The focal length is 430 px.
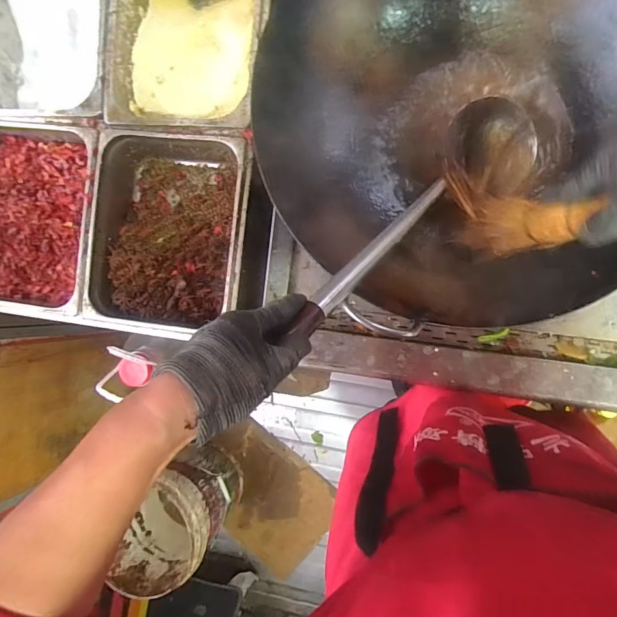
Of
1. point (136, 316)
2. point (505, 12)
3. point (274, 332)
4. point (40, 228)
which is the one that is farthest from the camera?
point (40, 228)

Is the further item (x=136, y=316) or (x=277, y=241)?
(x=136, y=316)

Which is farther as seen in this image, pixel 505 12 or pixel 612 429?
pixel 612 429

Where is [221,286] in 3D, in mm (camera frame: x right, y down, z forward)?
(-141, -35, 713)

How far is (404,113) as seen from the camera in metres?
0.57

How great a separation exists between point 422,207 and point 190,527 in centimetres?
98.1

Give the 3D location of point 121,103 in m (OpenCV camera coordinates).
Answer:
(-0.310, -0.342, 0.738)

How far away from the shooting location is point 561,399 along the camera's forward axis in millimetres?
562

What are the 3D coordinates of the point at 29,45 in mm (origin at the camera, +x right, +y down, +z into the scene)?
(-524, -495, 845)

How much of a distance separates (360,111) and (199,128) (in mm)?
276

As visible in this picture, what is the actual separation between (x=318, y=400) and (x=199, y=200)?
80.9cm

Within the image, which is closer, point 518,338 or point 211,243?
point 518,338

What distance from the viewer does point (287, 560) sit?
1.52 meters

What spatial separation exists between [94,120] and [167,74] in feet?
0.49

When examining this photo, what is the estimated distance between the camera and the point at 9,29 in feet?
2.71

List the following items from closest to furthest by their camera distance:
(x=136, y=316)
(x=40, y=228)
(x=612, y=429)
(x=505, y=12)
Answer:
1. (x=505, y=12)
2. (x=136, y=316)
3. (x=40, y=228)
4. (x=612, y=429)

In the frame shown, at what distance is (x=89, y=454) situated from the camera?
265 millimetres

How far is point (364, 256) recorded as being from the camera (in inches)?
16.51

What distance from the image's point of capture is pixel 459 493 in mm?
387

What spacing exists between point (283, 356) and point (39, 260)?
73.0 centimetres

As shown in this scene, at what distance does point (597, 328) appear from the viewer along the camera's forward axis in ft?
1.92

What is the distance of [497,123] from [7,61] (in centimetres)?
87.7

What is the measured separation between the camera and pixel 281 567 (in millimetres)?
1528
